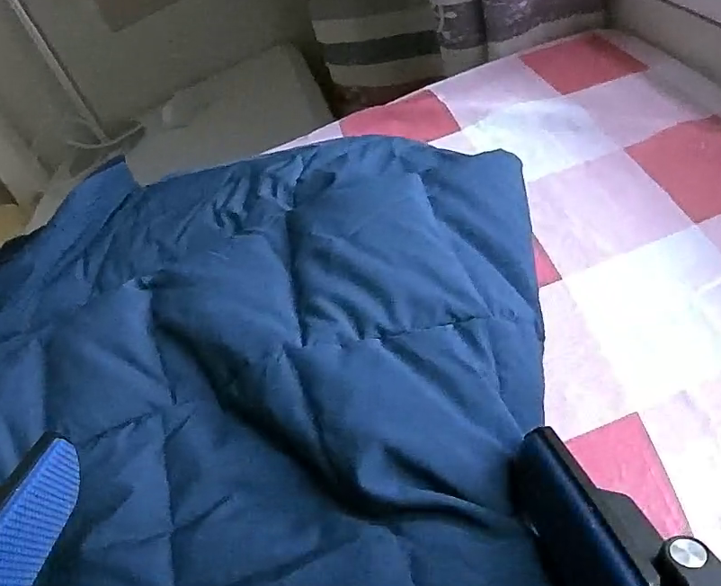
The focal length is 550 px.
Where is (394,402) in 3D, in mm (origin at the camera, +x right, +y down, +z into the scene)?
(8, 24, 123)

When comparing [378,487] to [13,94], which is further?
[13,94]

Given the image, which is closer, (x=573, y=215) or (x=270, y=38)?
(x=573, y=215)

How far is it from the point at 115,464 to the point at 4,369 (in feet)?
0.275

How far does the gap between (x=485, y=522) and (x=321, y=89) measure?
70.2 centimetres

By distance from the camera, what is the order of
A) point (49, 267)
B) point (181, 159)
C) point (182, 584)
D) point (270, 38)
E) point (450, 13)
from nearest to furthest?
point (182, 584)
point (49, 267)
point (450, 13)
point (181, 159)
point (270, 38)

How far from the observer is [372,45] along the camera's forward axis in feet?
1.997

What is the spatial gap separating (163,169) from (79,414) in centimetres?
60.6

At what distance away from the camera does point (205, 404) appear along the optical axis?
15.1cm

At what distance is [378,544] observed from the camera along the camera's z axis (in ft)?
0.351

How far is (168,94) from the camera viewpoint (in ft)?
2.917

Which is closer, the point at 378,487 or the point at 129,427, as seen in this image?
the point at 378,487

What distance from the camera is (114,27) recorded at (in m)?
0.791

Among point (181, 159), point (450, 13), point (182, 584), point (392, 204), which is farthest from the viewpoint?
point (181, 159)

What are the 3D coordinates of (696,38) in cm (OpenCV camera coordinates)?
(17.6, -12.8, 22.6)

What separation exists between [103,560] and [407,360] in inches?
3.70

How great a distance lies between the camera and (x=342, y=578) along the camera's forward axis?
104 millimetres

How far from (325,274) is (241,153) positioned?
53.6cm

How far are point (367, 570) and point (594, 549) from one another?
46mm

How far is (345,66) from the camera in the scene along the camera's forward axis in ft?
2.133

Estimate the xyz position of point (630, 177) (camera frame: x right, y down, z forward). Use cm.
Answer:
(11.1, -4.6, 20.4)

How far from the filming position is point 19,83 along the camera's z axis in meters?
0.793

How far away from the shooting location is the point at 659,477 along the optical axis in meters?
0.128
